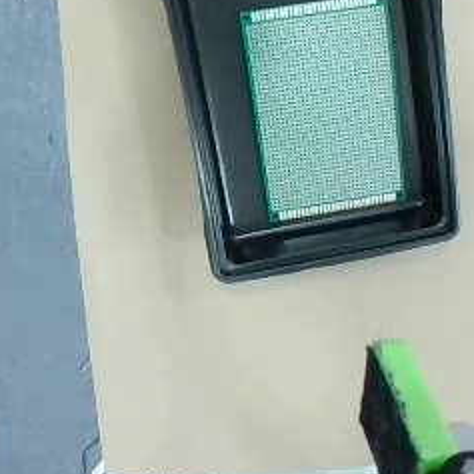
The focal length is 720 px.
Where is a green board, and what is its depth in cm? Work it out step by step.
Location: (321, 59)
Edge pixels: (312, 3), (343, 211)
Span in the image = √((343 - 312)² + (211 - 3)²) = 210 px
Actual span ≈ 11.9 cm
Distance from the camera = focal length × actual span / span in the image = 720 × 11.9 / 210 = 40.8 cm
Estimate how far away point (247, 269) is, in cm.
38.2
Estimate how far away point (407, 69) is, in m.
0.38
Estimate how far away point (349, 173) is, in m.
0.40
